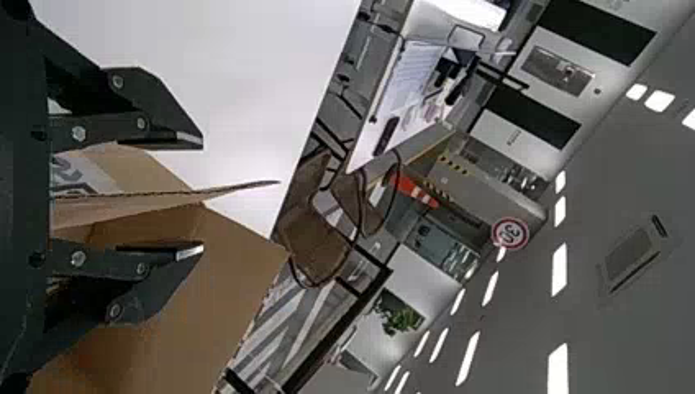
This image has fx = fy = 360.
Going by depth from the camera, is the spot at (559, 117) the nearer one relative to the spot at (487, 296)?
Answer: nope
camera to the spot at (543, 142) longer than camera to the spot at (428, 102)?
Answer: yep
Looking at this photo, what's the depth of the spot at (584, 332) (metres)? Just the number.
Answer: 3.42
